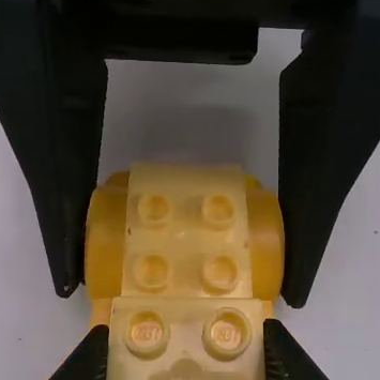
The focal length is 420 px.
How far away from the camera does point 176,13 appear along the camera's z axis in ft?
0.34

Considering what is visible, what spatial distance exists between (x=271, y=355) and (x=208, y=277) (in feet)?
0.08

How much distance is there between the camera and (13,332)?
131 millimetres

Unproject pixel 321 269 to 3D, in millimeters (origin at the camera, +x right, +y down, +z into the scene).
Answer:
(46, 28, 145)

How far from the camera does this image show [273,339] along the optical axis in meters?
0.08

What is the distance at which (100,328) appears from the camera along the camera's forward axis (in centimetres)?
8.8

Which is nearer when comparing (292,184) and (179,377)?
(179,377)

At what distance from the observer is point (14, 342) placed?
0.13m

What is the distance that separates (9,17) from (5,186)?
84 mm

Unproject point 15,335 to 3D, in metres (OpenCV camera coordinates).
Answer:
(-0.056, 0.046, 0.131)

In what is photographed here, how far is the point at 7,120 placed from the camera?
0.09 metres

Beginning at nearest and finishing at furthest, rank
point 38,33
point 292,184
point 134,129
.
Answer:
point 38,33 → point 292,184 → point 134,129

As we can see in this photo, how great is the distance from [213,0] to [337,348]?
110 millimetres

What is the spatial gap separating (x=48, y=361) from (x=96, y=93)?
0.277 ft

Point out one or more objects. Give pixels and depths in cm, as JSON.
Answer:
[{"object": "pale yellow four-stud block", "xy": [185, 372], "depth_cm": 8.8}]

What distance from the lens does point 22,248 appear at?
5.66 inches

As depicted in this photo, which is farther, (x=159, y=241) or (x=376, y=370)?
(x=376, y=370)

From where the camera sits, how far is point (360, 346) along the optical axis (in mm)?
134
